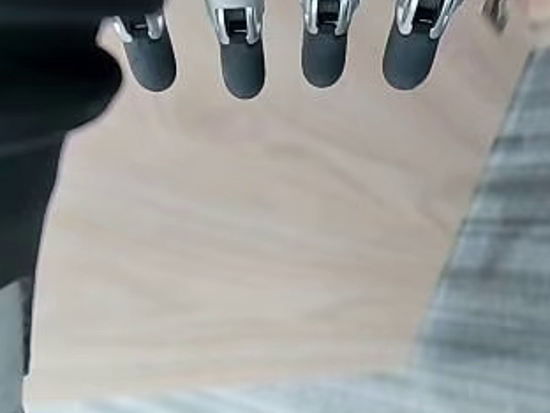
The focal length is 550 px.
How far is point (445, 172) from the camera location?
588 millimetres

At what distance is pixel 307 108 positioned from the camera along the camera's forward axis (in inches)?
15.76

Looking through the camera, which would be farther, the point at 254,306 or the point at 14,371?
the point at 254,306

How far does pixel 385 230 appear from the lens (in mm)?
537

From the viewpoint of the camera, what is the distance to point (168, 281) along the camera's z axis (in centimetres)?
35.2

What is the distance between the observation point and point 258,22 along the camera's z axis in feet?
0.506

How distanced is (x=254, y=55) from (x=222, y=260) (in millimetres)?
234

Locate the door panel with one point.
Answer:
(261,239)

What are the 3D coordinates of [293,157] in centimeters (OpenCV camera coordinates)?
(1.3, -3.5, 40.5)

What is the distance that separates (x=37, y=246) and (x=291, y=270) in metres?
0.386

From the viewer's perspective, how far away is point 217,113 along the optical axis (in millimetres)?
340

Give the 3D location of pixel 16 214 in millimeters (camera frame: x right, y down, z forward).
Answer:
(-27, 1, 56)

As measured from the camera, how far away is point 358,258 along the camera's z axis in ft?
1.700

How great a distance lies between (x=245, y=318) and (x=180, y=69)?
0.662 feet

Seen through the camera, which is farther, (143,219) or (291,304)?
(291,304)

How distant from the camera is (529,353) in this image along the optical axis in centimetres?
65.1

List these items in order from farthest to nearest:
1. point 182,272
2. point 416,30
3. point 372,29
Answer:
1. point 372,29
2. point 182,272
3. point 416,30

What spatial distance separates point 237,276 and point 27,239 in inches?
13.52
